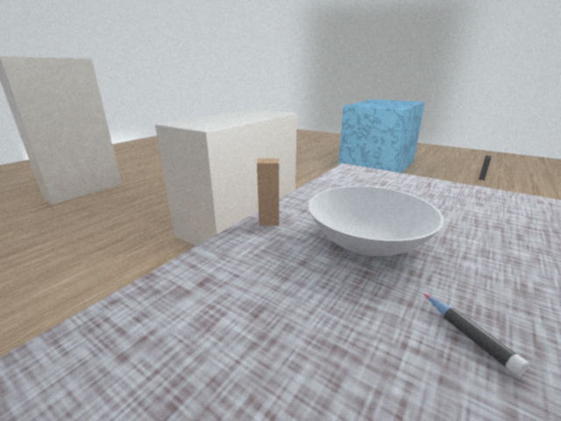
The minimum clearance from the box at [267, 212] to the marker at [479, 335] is 22 cm.
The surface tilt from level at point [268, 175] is 90 deg.
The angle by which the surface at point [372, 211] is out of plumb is 46 deg.
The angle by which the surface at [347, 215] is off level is 40 deg.
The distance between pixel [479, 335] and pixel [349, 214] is 24 cm.
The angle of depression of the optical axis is 25 deg.
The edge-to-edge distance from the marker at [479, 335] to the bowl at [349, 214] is 5 cm.
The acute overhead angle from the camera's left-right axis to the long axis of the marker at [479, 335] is 66 deg.
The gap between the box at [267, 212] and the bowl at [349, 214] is 5 cm.
